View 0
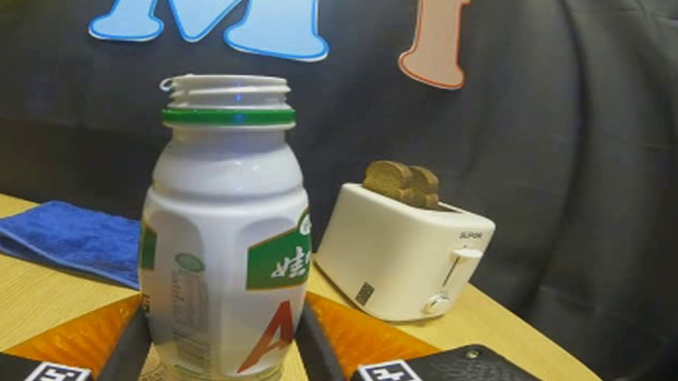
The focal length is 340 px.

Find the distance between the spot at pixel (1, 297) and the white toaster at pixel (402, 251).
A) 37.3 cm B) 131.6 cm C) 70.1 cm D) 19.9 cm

A)

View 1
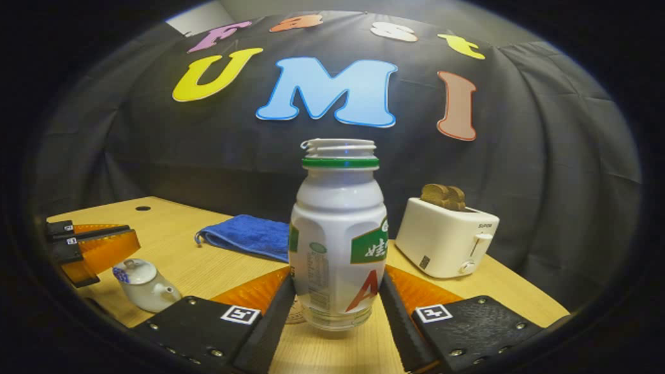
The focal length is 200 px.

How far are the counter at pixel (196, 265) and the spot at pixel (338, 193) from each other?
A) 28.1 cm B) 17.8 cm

A)

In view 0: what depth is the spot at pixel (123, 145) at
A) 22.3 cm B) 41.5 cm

B)

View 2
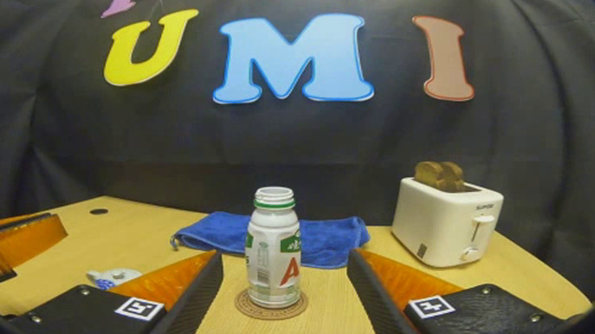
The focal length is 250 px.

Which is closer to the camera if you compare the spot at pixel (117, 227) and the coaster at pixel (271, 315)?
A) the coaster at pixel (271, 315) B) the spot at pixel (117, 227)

A)

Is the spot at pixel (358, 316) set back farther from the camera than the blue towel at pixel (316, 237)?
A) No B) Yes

A)

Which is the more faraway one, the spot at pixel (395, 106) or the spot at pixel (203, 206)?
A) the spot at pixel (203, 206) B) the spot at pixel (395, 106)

A)

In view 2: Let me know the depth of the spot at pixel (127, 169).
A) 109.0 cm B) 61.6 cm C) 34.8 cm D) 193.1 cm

B)

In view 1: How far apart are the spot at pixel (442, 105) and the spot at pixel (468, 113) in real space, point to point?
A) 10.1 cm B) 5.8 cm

A)

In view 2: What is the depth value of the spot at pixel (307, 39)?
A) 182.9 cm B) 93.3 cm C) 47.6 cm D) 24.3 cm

C)

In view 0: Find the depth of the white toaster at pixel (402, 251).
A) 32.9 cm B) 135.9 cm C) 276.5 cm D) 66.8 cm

A)

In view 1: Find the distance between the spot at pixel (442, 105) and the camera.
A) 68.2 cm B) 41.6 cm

B)

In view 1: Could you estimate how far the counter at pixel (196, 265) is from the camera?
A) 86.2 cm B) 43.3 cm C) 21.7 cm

C)

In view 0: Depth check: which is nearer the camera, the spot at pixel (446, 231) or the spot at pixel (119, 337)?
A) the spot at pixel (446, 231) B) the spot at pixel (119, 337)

B)

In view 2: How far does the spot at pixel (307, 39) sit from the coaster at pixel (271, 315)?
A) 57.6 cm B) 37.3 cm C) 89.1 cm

A)

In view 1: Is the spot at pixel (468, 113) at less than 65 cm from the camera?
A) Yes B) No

A)

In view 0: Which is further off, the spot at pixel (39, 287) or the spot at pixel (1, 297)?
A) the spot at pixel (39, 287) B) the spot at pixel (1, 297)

A)

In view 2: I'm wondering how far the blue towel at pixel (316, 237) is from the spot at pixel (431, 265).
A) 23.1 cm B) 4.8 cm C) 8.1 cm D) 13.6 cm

A)

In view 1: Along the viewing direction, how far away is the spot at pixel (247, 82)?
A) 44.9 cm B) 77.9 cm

A)

